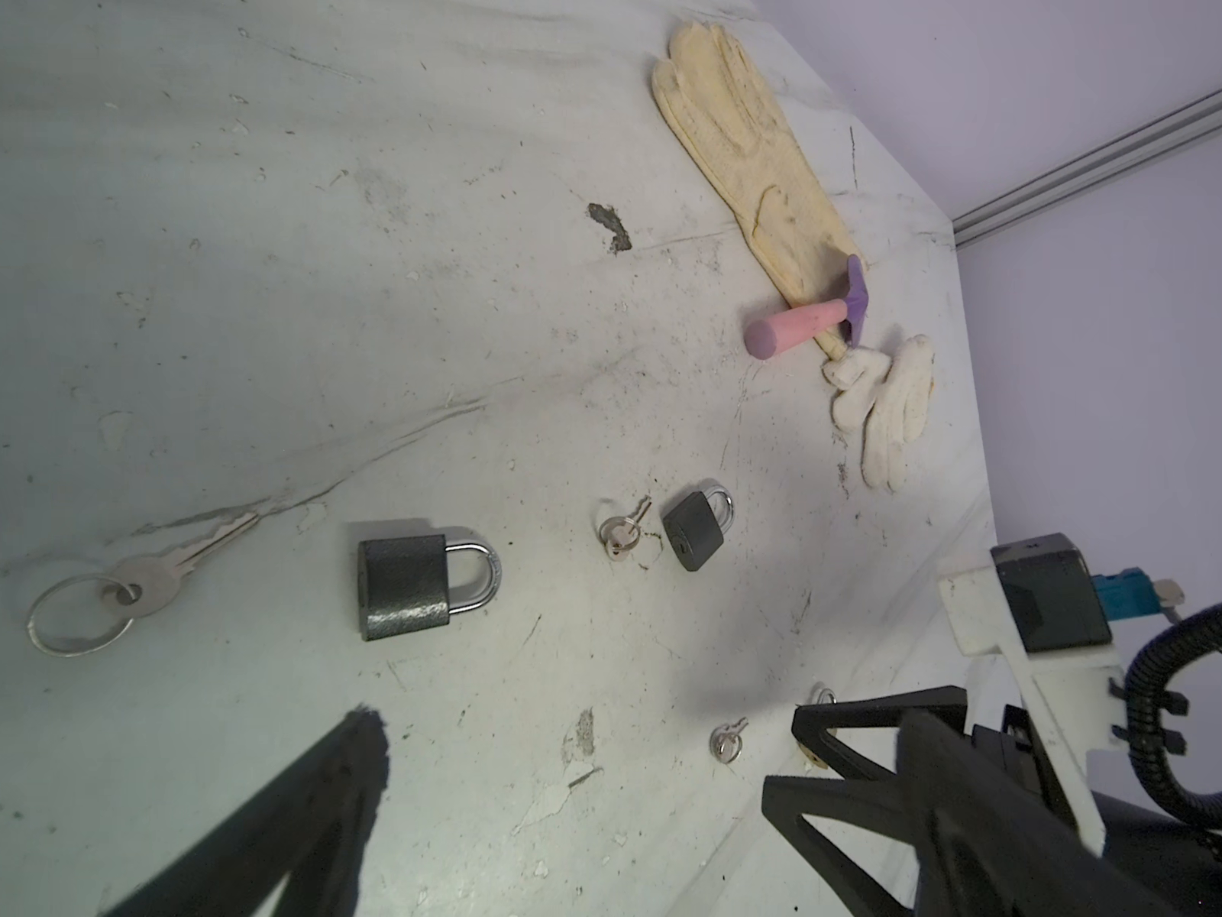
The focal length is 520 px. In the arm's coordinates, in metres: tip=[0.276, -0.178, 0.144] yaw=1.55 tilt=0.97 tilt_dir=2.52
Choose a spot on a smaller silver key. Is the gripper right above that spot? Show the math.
Smaller silver key: pixel (152, 575)
Where the gripper would land: (415, 681)
Gap right in the image ≈ -0.078 m
Gap up in the image ≈ 0.033 m
Image right, in the arm's axes = (cos(yaw), sin(yaw)) = (cos(1.55), sin(1.55)) = (0.021, 1.000)
Image up, in the arm's axes = (-sin(yaw), cos(yaw)) = (-1.000, 0.021)
Move = gap right × image right + gap up × image up = -0.078 × (0.021, 1.000) + 0.033 × (-1.000, 0.021) = (-0.035, -0.077) m
Goal = tip + move = (0.276, -0.178) + (-0.035, -0.077) = (0.241, -0.255) m
Distance to move = √((-0.035)² + (-0.077)²) = 0.085 m
Lined up (within 0.02 m)? 0.085 ≥ 0.02, so no
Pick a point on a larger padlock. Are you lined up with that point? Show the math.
Larger padlock: pixel (402, 565)
Where the gripper would land: (415, 681)
Gap right in the image ≈ -0.014 m
Gap up in the image ≈ 0.038 m
Image right, in the arm's axes = (cos(yaw), sin(yaw)) = (cos(1.55), sin(1.55)) = (0.021, 1.000)
Image up, in the arm's axes = (-sin(yaw), cos(yaw)) = (-1.000, 0.021)
Move = gap right × image right + gap up × image up = -0.014 × (0.021, 1.000) + 0.038 × (-1.000, 0.021) = (-0.038, -0.013) m
Goal = tip + move = (0.276, -0.178) + (-0.038, -0.013) = (0.238, -0.191) m
Distance to move = √((-0.038)² + (-0.013)²) = 0.040 m
Lined up (within 0.02 m)? 0.040 ≥ 0.02, so no
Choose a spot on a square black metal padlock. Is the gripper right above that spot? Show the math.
Square black metal padlock: pixel (692, 526)
Where the gripper would land: (415, 681)
Gap right in the image ≈ 0.131 m
Gap up in the image ≈ 0.064 m
Image right, in the arm's axes = (cos(yaw), sin(yaw)) = (cos(1.55), sin(1.55)) = (0.021, 1.000)
Image up, in the arm's axes = (-sin(yaw), cos(yaw)) = (-1.000, 0.021)
Move = gap right × image right + gap up × image up = 0.131 × (0.021, 1.000) + 0.064 × (-1.000, 0.021) = (-0.061, 0.132) m
Goal = tip + move = (0.276, -0.178) + (-0.061, 0.132) = (0.215, -0.046) m
Distance to move = √((-0.061)² + 0.132²) = 0.145 m
Lined up (within 0.02 m)? 0.145 ≥ 0.02, so no
